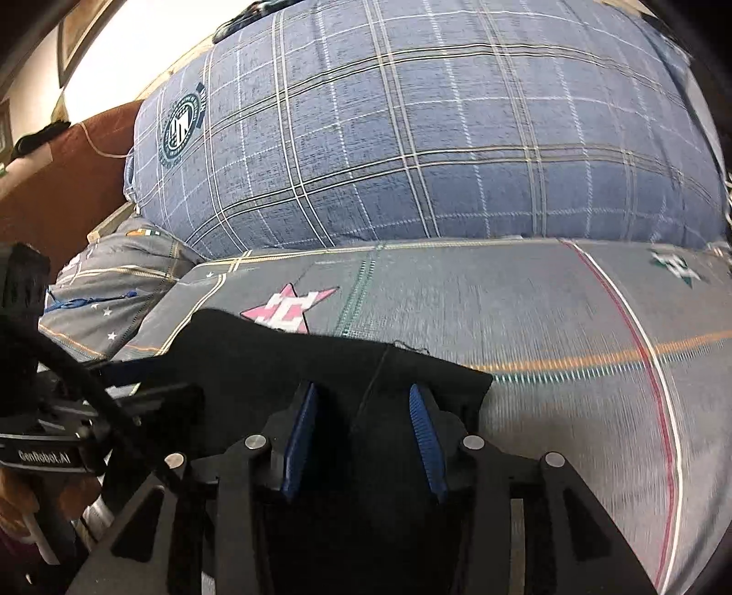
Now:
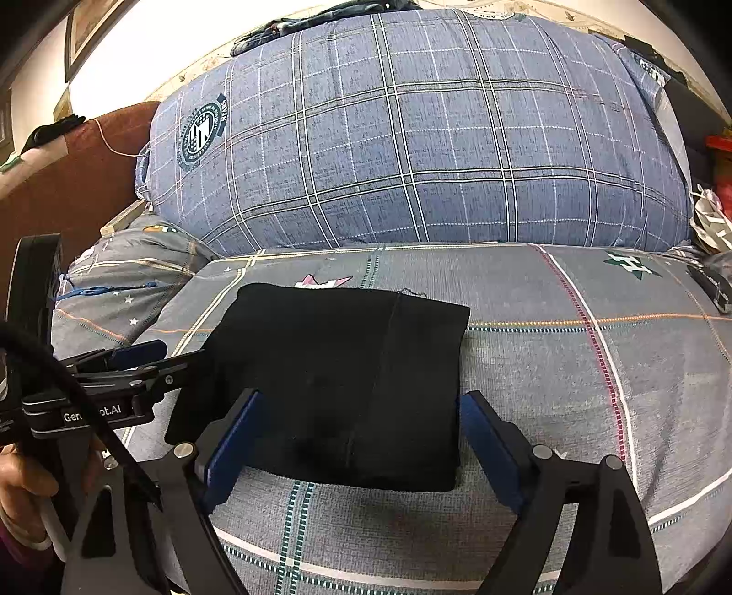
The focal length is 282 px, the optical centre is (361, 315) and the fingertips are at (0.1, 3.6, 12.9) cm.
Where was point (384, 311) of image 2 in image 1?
[369, 363]
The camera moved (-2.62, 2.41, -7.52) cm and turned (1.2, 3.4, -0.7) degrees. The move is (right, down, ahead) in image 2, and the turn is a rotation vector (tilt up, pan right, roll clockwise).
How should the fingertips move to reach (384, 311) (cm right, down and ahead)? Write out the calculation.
In image 1: (369, 363)
Lens distortion: small
Without the rotation = (369, 363) rotated by (-1.2, -3.4, 0.7) degrees = (352, 369)
Disparity in y = 369 - 311 = 58 px
Pixels from centre = 369 - 315 = 54 px
Depth = (focal length × move down - pixels from centre × move ahead) / disparity = (282 × 2.41 - 54 × (-7.52)) / 58 = (679.62 - (-406.08)) / 58 = 1085.7 / 58 = 18.7 cm
Right of the camera = (x - centre x) × depth / focal length = (384 - 361) × 18.7 / 282 = 1.5 cm
Down from the camera = (y - centre y) × depth / focal length = (311 - 315) × 18.7 / 282 = -0.3 cm
Offset = (right, down, depth) - fingertips = (1.5, -0.3, 18.7) - (0.1, 3.6, 12.9) = (1.4, -3.9, 5.8) cm
Between the fingers? no
